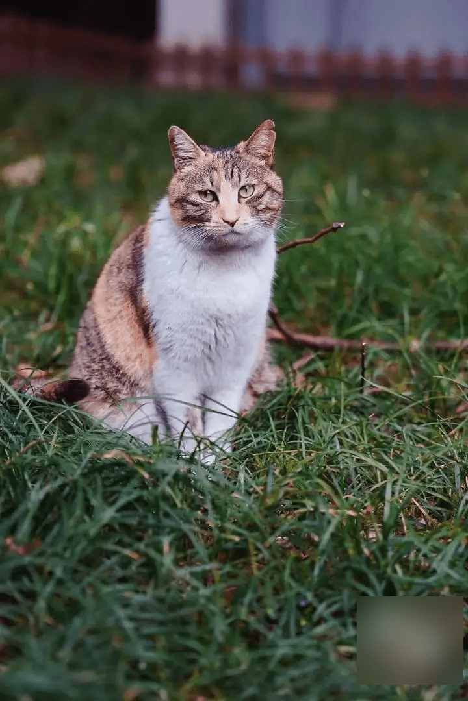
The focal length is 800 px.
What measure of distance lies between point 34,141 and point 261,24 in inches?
181

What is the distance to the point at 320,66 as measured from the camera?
9.20 meters

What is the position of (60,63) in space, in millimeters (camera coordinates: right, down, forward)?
(-1995, -3306, 9250)

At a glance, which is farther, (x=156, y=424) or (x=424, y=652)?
(x=156, y=424)

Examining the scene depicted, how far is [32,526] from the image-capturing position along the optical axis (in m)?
2.11

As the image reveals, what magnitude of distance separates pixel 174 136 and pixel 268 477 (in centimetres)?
121

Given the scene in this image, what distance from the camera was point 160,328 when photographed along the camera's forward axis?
268 cm

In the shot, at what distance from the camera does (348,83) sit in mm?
9219

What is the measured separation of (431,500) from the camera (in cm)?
258

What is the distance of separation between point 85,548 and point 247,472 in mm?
676

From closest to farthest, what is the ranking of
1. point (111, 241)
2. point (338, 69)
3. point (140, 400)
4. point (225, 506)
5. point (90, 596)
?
point (90, 596)
point (225, 506)
point (140, 400)
point (111, 241)
point (338, 69)

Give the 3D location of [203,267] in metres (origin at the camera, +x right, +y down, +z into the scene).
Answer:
(-0.10, -0.28, 2.67)

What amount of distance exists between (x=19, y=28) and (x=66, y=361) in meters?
6.52

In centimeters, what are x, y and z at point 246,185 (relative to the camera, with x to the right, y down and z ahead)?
(4, -56, 272)

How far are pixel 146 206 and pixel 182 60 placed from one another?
4.92 meters

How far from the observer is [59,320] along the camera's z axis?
377 centimetres

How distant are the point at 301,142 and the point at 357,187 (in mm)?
1170

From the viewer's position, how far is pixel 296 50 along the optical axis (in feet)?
30.2

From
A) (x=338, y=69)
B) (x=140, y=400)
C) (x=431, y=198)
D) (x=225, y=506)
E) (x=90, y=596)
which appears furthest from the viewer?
(x=338, y=69)

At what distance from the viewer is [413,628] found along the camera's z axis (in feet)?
6.79

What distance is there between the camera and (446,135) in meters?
6.41

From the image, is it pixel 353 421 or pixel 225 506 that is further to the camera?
pixel 353 421

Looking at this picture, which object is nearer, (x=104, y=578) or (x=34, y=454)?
(x=104, y=578)
